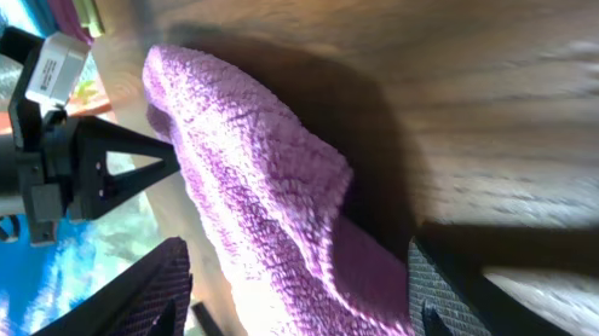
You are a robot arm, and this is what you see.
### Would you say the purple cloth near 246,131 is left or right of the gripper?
left

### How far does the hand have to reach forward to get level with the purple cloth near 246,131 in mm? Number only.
35

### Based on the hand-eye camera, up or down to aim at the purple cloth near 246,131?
up

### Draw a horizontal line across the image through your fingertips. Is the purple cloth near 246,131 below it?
no

